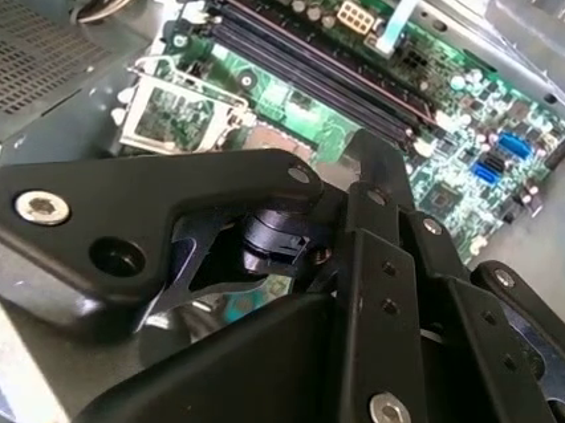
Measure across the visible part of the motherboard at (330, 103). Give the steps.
Real size ≈ 24.6 cm
Edges: (177, 21), (530, 212)
Size in pixels = sqrt((530 - 177)^2 + (212 - 21)^2) = 401 px
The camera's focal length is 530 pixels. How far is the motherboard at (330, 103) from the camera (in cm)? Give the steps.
Depth = focal length * real size / size in pixels = 530 * 24.6 / 401 = 32.5 cm
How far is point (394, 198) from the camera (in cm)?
13.4
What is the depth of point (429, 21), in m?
0.306
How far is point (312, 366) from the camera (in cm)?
7.4
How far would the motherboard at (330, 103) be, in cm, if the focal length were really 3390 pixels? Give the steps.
Depth = focal length * real size / size in pixels = 3390 * 24.6 / 401 = 208.0 cm
